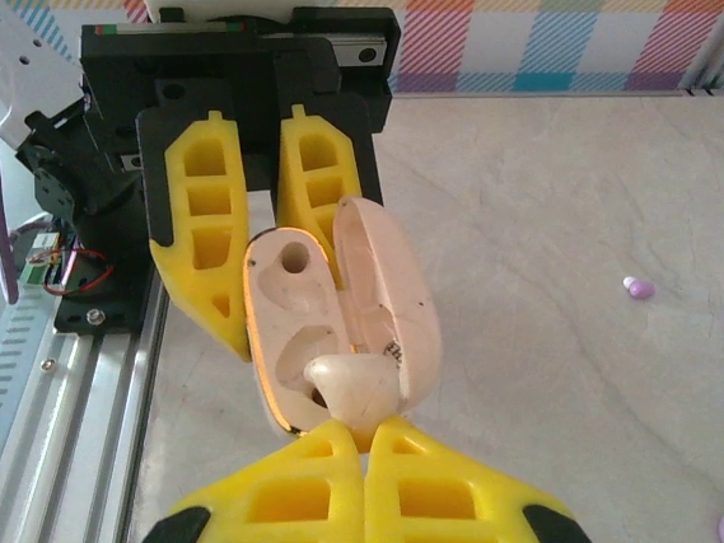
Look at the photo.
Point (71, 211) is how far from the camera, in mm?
Roughly 367 millimeters from the viewpoint.
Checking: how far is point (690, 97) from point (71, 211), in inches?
About 29.8 inches.
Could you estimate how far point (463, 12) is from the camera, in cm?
About 64.0 centimeters from the camera.
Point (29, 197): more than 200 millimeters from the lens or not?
yes
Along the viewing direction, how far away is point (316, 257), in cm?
12.8 centimeters from the camera.
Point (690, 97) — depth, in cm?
The depth is 67.7 centimeters.
